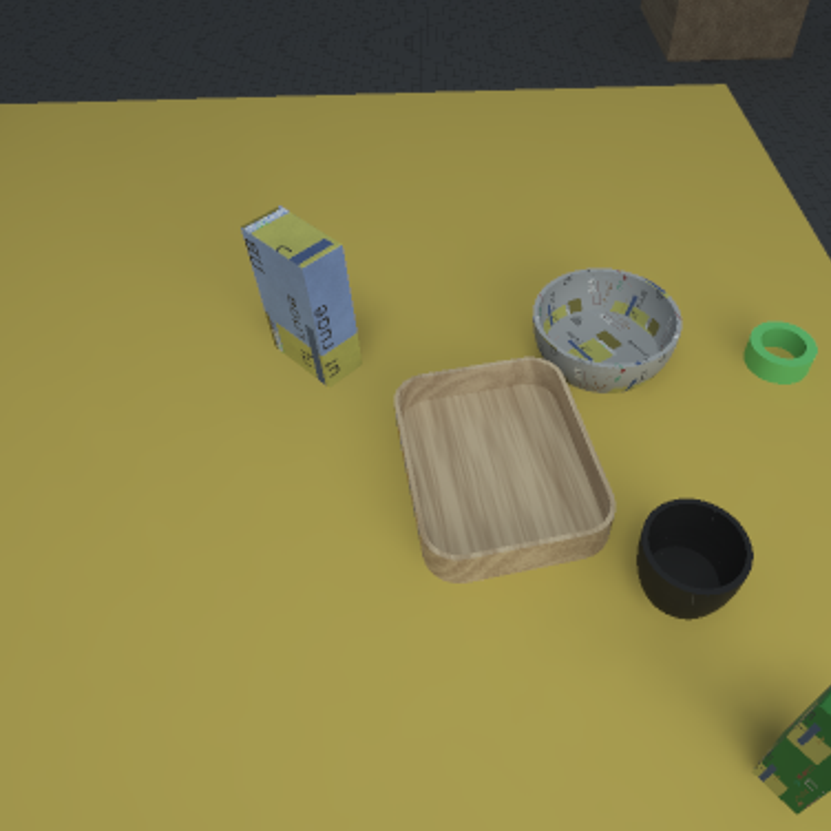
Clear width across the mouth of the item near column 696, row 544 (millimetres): 52
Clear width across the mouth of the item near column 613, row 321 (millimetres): 100
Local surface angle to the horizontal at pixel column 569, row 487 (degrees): 0
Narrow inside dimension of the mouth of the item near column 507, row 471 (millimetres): 111
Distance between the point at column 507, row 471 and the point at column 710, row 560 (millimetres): 135
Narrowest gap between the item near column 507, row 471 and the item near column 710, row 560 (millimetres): 19
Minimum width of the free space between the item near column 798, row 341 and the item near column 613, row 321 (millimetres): 54
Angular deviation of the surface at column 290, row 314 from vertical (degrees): 0
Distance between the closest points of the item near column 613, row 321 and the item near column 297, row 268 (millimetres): 128
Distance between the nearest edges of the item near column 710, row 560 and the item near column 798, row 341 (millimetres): 156
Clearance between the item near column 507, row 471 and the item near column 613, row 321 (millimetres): 6
